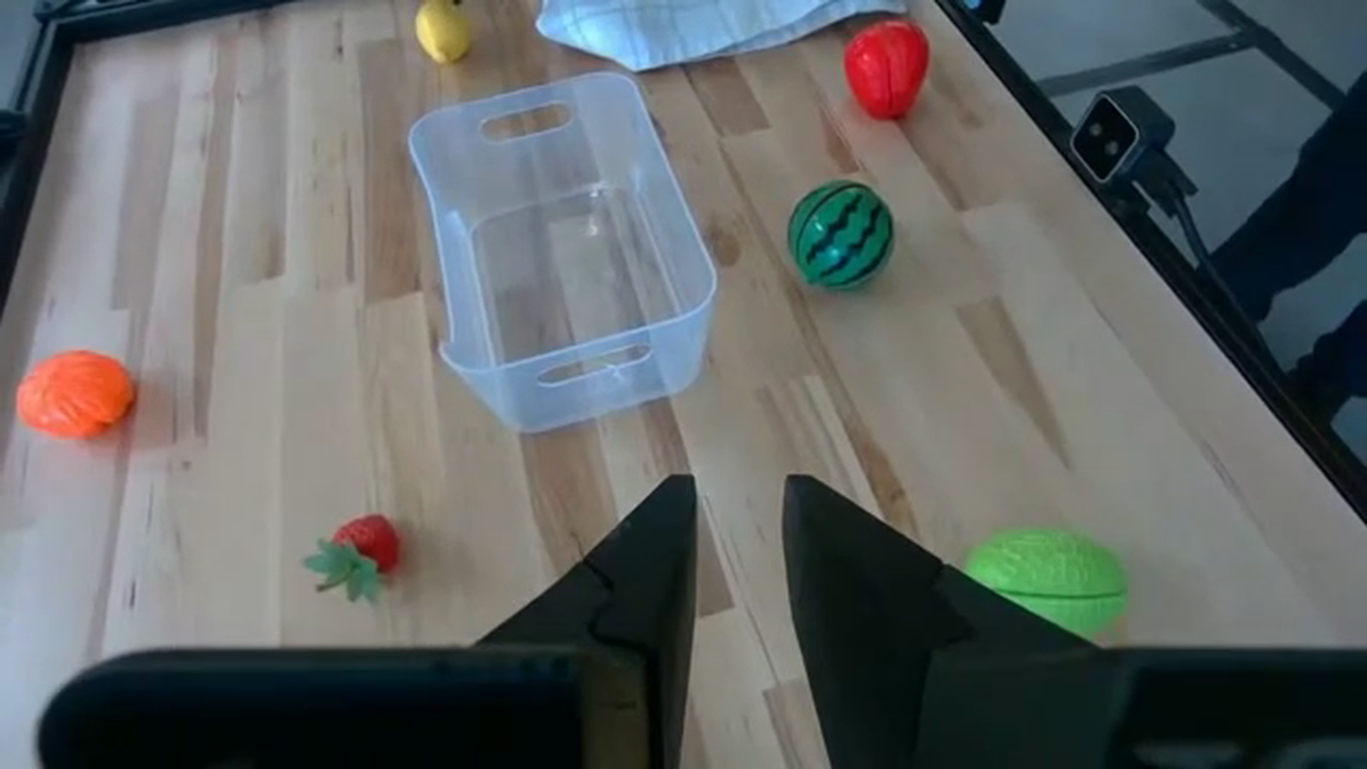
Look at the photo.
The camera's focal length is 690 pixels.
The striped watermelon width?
0.059 meters

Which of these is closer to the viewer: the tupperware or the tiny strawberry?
the tiny strawberry

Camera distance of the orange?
0.386 meters

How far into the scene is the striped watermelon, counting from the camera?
0.395 meters

